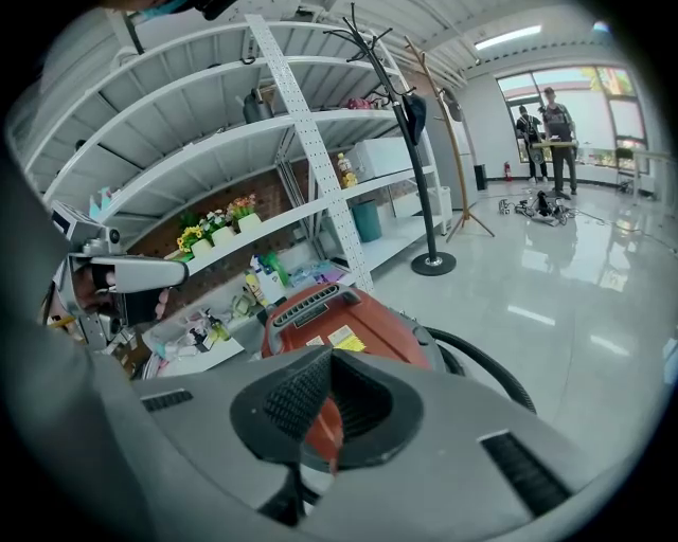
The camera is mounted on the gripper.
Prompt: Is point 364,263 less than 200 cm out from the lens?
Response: yep

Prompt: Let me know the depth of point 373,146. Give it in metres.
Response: 0.844

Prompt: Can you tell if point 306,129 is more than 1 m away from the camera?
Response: nope

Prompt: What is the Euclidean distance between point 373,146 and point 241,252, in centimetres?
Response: 120.7

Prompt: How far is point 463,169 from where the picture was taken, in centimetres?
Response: 139.7

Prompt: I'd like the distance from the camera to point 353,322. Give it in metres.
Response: 0.211

